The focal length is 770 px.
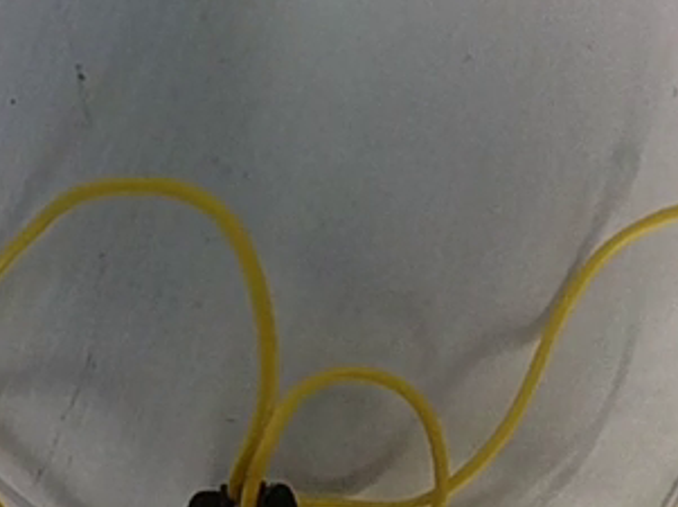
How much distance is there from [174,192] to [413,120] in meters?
0.03

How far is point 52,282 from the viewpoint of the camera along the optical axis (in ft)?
0.32

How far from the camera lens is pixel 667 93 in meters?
0.11

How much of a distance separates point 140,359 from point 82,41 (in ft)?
0.14

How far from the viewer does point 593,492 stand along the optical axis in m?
0.12

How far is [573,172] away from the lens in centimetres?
10.8

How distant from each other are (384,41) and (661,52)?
0.147 feet

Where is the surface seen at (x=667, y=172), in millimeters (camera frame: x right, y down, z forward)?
(51, -11, 111)

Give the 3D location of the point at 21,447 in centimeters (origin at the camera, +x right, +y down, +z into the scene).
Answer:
(-4.3, 2.8, 9.9)

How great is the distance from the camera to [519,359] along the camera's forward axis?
11.0 cm

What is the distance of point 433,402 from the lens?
10.8 centimetres

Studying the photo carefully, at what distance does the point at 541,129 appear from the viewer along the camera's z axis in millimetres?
107

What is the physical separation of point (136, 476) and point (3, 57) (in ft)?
0.20

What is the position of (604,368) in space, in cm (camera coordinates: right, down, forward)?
(4.1, 1.8, 11.3)

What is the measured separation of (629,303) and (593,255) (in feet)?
0.03

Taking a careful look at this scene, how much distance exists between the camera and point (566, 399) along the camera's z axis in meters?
0.11

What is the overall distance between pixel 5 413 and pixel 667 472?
0.10 meters

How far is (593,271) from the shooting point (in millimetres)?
111
